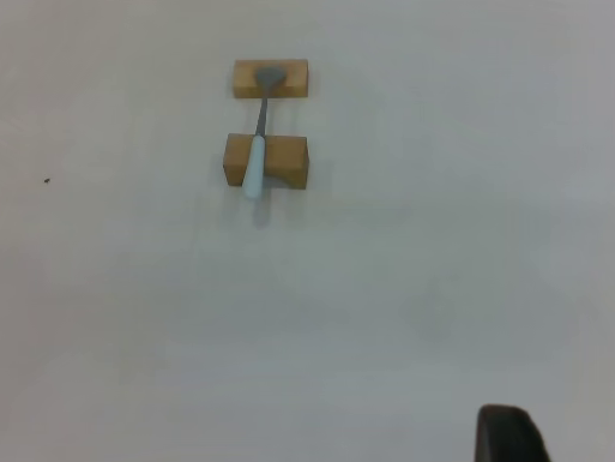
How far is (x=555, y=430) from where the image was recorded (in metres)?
0.45

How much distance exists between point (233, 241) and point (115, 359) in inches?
4.55

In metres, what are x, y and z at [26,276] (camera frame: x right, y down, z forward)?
(-0.199, 0.033, 0.527)

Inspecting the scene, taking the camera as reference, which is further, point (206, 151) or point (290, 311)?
point (206, 151)

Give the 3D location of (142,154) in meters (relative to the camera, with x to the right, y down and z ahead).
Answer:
(-0.129, -0.060, 0.578)

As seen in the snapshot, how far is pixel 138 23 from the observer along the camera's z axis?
650 mm

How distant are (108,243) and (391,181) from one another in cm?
21.4

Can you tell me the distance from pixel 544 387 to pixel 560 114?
0.23 m

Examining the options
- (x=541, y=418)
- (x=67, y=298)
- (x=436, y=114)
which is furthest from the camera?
(x=436, y=114)

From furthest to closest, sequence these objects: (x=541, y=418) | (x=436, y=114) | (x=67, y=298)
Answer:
(x=436, y=114) > (x=67, y=298) > (x=541, y=418)

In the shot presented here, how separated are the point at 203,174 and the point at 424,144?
0.17 meters

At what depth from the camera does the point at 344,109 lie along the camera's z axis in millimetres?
591

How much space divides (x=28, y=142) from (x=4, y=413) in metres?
0.22

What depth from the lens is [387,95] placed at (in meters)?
0.60

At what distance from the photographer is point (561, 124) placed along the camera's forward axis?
1.877 feet

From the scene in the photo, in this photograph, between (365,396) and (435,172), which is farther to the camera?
(435,172)

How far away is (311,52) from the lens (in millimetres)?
624

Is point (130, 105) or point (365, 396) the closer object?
point (365, 396)

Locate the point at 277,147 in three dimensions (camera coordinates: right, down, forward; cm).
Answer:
(-2.2, -6.2, 54.6)

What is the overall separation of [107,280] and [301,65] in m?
0.23

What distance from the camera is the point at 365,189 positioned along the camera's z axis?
1.807ft

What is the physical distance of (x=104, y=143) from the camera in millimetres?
585

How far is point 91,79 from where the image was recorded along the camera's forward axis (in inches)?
24.38
